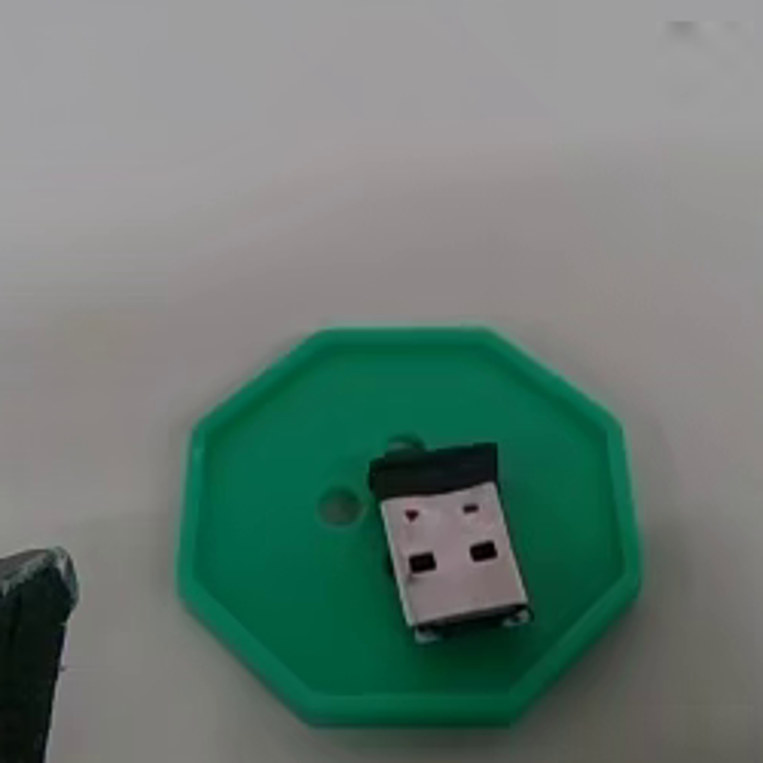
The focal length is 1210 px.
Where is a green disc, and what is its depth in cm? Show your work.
Position in the image: (288, 599)
Edges: (184, 526), (633, 526)
Apparent size = 633 - 184 = 449 px
Real size ~ 4.6 cm
Depth = focal length * real size / apparent size = 1210 * 4.6 / 449 = 12.4 cm
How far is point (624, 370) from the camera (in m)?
0.14
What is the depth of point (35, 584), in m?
0.09
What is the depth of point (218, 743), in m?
0.11
